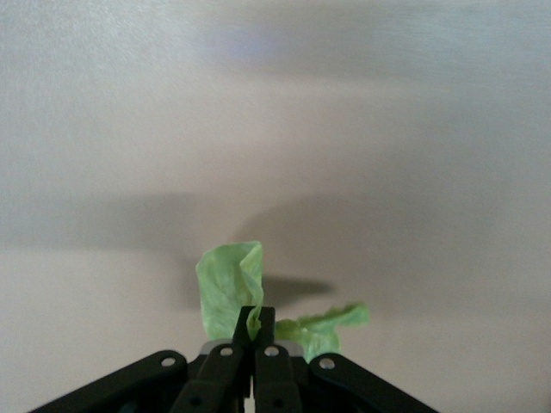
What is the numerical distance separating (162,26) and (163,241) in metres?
0.129

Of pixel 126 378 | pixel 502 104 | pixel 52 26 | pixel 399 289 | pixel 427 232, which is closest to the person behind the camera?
pixel 126 378

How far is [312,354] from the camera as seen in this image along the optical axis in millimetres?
175

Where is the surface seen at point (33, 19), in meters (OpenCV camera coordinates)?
(-0.120, -0.093, 0.162)

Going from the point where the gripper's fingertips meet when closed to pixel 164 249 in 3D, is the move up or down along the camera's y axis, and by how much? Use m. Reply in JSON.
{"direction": "up", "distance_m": 0.036}

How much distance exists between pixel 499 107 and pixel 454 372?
0.802 feet

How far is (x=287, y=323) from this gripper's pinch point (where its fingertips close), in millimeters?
16

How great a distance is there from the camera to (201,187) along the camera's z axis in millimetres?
208

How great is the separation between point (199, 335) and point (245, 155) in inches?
6.23

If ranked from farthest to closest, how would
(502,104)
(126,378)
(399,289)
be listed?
(399,289) → (502,104) → (126,378)

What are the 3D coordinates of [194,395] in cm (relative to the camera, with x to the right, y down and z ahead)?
(-2.3, 5.0, 9.0)

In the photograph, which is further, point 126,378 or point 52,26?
point 52,26

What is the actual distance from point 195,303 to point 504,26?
0.259m

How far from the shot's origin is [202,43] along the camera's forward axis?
17.1 centimetres

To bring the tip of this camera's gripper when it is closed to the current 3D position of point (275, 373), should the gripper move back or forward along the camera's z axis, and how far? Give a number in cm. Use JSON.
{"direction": "back", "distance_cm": 5.9}

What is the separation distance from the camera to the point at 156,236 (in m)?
0.223

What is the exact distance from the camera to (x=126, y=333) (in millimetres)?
265

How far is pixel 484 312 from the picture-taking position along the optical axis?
0.898 feet

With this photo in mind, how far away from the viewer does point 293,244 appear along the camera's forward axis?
23.2cm

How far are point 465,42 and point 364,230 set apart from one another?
0.403 feet

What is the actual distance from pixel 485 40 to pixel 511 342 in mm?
257

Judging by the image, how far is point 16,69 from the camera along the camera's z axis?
17.2 cm

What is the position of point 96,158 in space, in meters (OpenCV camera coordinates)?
(-0.107, -0.031, 0.196)

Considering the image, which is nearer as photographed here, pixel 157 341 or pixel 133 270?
pixel 133 270

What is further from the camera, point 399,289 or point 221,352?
point 399,289

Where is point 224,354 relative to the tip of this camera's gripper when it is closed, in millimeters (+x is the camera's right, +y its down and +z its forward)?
(-9, -11, -48)

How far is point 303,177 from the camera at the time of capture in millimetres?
209
